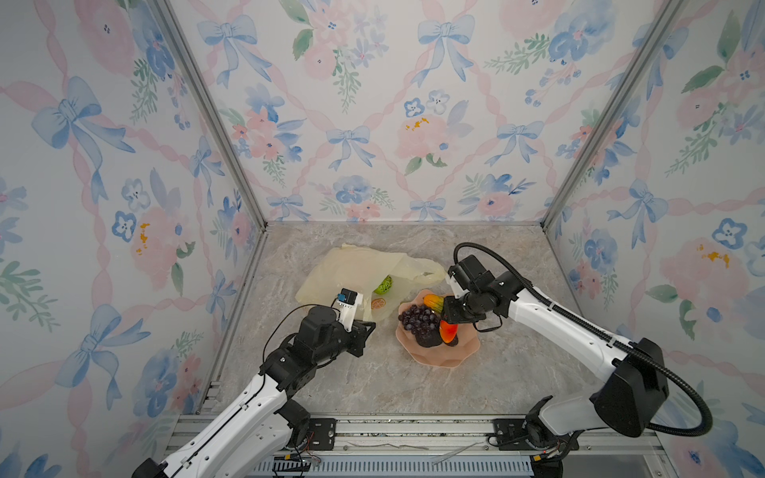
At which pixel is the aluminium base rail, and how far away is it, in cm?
(471, 445), 74.4 cm
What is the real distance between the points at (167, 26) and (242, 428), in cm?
92.2
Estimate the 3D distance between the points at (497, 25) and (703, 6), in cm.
43.6
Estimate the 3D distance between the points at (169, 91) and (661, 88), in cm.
125.7
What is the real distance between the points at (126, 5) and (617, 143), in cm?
130.4
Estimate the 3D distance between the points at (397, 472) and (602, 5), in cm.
124.1
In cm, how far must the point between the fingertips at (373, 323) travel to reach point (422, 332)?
17.5
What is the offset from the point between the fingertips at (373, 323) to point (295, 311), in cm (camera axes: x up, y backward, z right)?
5.6, 12.5, -16.4
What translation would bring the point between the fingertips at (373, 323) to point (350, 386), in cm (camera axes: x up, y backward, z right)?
-19.3, -7.0, -7.0
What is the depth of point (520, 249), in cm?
117.2
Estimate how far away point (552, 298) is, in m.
1.027
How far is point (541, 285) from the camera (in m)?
1.058
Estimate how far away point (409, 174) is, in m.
1.109
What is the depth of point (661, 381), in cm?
44.4
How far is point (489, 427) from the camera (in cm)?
77.7
